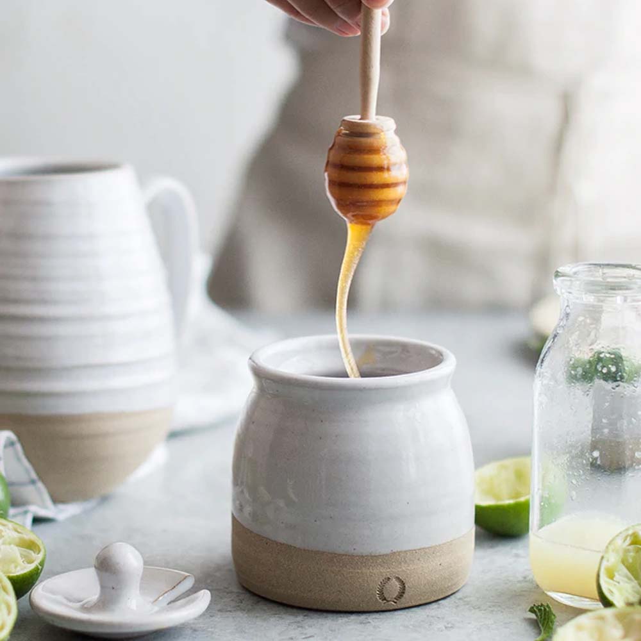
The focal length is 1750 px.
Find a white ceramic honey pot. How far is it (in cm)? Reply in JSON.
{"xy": [353, 476], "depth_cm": 74.1}
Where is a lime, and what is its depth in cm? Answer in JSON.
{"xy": [503, 497], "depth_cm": 87.9}
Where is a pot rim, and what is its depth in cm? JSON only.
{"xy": [345, 382], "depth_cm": 73.8}
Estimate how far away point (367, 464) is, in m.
0.74
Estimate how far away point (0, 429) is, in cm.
86.7
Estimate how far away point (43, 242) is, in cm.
86.1
